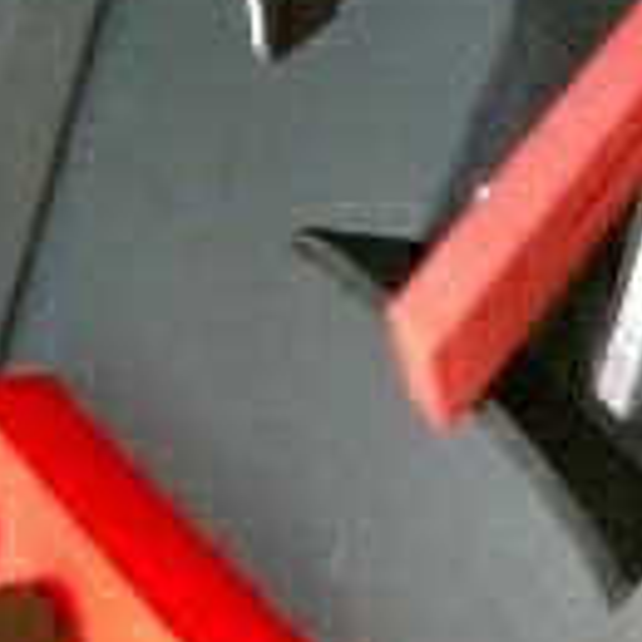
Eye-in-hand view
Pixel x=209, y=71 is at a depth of 36.2 cm.
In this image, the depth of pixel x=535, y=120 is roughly 25.7 cm.
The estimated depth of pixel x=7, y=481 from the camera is 37.8 cm.
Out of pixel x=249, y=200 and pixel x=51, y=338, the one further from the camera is pixel x=51, y=338.
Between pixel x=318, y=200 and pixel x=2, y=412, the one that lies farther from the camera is pixel x=2, y=412.
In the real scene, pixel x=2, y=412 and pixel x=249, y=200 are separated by 15.5 cm, point to point.
